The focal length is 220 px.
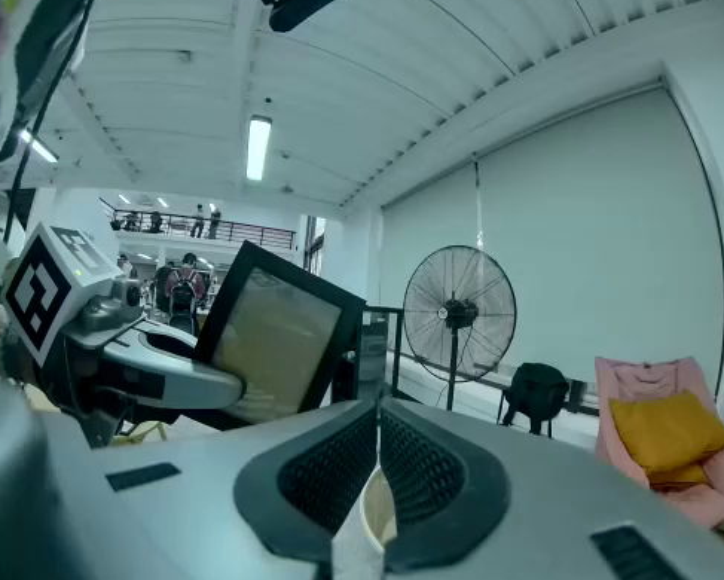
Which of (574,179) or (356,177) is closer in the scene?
(574,179)

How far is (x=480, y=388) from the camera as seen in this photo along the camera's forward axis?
1.655 metres

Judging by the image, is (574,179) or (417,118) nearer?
(574,179)

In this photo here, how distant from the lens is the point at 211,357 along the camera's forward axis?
0.492ft

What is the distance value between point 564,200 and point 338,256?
3.848 m

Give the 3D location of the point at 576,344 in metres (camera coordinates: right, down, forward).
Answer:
(1.387, 0.359, 1.080)

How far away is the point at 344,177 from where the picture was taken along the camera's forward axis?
3274 millimetres

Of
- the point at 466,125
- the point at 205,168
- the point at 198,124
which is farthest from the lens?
the point at 205,168

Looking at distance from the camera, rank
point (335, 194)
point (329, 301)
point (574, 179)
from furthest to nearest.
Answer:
1. point (335, 194)
2. point (574, 179)
3. point (329, 301)

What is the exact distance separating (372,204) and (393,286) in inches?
56.34

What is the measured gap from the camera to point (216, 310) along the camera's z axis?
0.153 meters

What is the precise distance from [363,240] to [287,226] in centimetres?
252.6

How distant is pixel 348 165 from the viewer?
9.681 ft

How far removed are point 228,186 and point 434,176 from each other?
3303 millimetres

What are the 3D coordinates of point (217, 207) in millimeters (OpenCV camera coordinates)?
(-3265, -1841, 4502)

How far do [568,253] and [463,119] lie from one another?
1.557 metres

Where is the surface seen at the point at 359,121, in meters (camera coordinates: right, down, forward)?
(-0.059, -1.787, 2.065)

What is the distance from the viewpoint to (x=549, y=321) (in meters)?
1.271

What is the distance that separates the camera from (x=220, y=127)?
203.8cm

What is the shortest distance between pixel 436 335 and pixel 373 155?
2.454 metres

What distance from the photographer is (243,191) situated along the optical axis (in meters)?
3.500

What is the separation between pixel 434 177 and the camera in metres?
2.442
